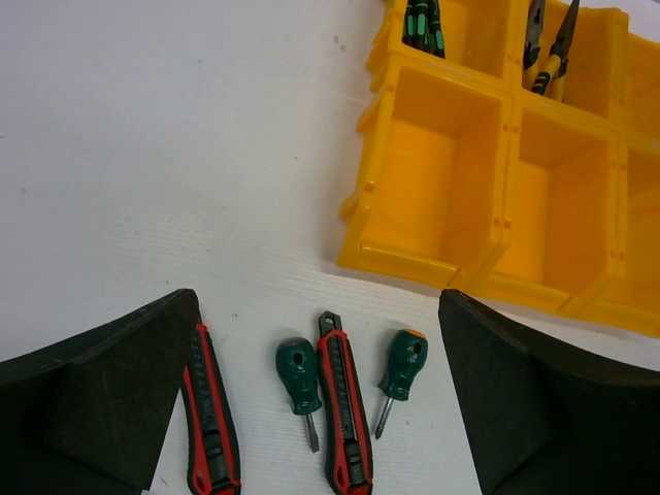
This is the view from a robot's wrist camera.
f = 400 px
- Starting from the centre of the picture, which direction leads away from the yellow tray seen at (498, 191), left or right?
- Left
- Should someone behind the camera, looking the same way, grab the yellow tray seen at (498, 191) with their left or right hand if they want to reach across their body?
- Left
